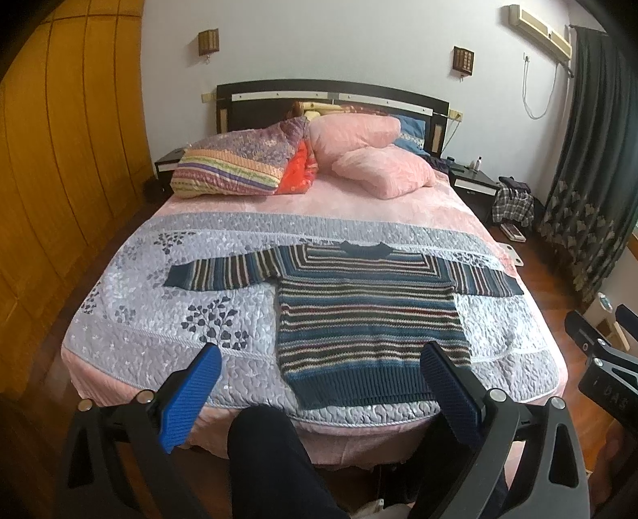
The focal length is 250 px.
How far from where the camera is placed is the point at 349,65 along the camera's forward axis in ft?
5.516

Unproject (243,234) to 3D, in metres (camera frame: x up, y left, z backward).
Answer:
(0.103, 0.306, -0.980)

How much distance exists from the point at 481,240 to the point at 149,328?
1.441 meters

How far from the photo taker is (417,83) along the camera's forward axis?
172.2 cm

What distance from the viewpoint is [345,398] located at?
0.487 metres

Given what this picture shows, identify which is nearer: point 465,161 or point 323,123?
point 323,123

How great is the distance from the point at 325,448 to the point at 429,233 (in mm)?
944

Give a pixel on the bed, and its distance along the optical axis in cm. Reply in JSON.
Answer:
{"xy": [130, 321], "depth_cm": 60.2}

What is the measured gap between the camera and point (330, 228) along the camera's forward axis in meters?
1.025

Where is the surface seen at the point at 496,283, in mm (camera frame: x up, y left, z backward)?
(-86, -702, -810)

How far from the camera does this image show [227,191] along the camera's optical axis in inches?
48.11

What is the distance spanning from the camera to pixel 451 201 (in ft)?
4.628

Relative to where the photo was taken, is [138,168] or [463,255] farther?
[138,168]

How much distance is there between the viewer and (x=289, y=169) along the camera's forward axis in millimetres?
1278

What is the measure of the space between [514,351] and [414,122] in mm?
1978

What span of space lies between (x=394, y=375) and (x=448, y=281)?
1.403 ft

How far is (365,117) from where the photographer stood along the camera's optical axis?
141.0 cm

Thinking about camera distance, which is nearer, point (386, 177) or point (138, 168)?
point (386, 177)
